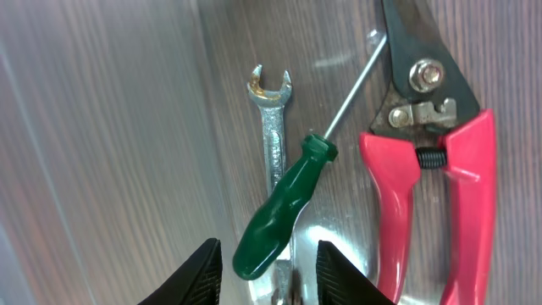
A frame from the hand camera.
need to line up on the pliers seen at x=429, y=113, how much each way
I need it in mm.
right: 64 millimetres, up: 40 millimetres
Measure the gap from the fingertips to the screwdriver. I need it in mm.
21 millimetres
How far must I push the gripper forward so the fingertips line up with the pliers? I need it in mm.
33 millimetres
